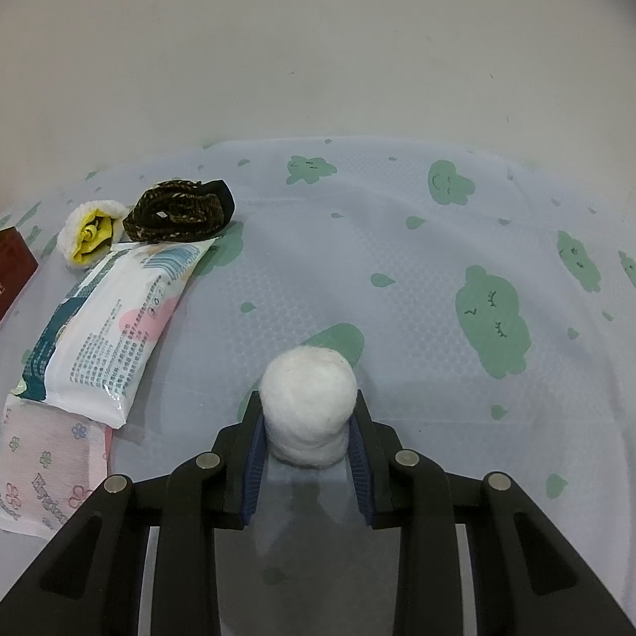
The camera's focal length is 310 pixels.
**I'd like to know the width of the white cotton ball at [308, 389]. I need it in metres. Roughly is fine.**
0.03

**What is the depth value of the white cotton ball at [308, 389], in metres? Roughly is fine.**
0.10

